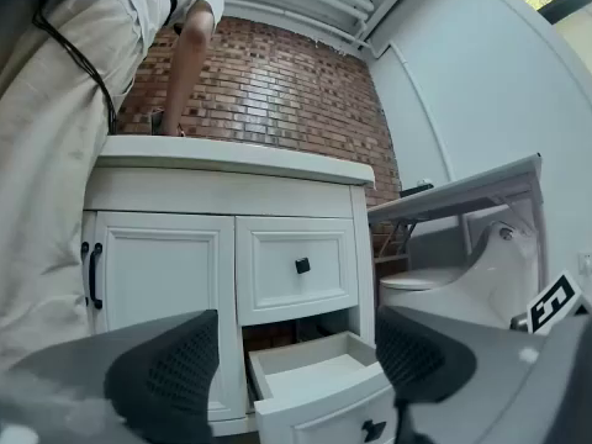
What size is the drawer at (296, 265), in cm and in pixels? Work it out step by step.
Actual size ~ 21.6 cm
Edge pixels: (296, 218), (296, 317)
Size in the image = 317 - 218 = 99 px
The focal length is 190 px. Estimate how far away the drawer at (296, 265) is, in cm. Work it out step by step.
Depth = focal length * actual size / size in the image = 190 * 21.6 / 99 = 41.5 cm
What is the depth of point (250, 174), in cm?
39.8
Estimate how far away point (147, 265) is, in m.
0.295
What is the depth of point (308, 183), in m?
0.440
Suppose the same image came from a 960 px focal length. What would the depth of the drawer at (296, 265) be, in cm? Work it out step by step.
Depth = focal length * actual size / size in the image = 960 * 21.6 / 99 = 209.5 cm
